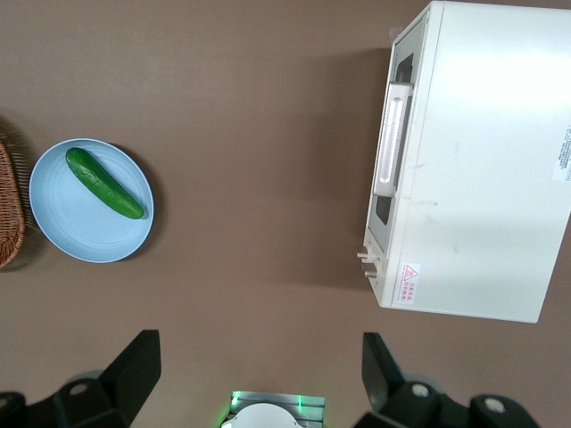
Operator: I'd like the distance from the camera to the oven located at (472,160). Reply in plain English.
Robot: Looks like 38.9 centimeters.
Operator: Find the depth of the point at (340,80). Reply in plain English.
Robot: The point at (340,80) sits about 56.8 centimeters away.
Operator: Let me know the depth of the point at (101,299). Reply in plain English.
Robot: The depth is 68.0 centimeters.
